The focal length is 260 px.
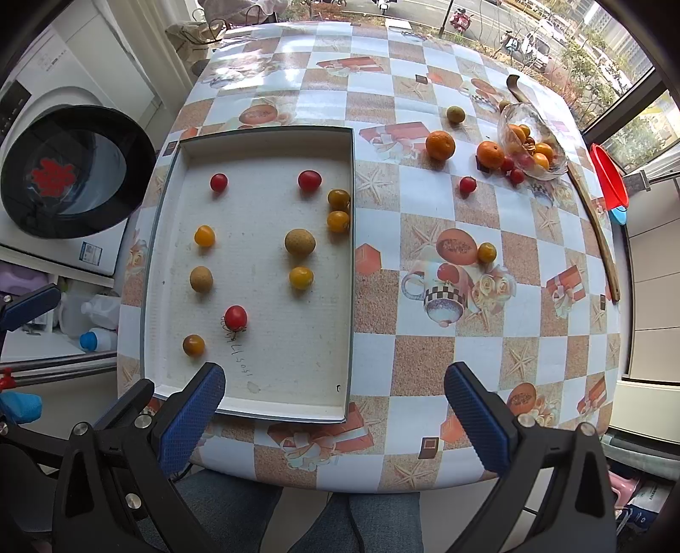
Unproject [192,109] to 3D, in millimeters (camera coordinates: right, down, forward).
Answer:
(-220, -282, 290)

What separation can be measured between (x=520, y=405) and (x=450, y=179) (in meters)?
0.294

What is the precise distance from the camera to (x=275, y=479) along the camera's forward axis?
0.226 meters

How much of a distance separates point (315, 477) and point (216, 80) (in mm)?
581

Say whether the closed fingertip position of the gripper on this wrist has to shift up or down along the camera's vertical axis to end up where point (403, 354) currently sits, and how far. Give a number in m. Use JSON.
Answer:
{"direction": "down", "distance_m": 0.027}

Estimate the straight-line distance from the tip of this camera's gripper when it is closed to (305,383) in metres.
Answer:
0.128

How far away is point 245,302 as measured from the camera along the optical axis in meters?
0.250

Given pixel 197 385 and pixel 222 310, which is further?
pixel 222 310

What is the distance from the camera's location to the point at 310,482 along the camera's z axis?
22.5cm

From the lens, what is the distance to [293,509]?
26.66 inches

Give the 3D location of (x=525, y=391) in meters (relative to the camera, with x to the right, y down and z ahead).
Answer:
(0.239, 0.126, 0.243)

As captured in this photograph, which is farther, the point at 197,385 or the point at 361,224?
the point at 361,224

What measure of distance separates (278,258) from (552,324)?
356 millimetres

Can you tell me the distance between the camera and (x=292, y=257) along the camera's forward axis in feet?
0.843

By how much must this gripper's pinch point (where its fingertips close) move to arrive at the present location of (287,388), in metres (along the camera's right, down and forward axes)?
(-0.046, 0.059, 0.112)

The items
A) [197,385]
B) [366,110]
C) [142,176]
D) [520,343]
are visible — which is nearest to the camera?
[197,385]

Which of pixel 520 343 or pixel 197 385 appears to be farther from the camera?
pixel 520 343

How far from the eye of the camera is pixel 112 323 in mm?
611

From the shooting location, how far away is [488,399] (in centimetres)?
7.7

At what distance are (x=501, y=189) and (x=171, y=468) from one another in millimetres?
403

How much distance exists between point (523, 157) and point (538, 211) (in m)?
0.081

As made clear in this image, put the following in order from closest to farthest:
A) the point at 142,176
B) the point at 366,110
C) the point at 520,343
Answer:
the point at 520,343, the point at 366,110, the point at 142,176

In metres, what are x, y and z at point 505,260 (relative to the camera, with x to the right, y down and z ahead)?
(0.208, -0.036, 0.265)

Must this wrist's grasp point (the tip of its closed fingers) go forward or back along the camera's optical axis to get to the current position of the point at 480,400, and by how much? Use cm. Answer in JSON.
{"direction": "back", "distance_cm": 5.1}

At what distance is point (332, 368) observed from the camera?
245 mm

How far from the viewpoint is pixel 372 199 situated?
0.271 m

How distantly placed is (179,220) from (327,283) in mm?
193
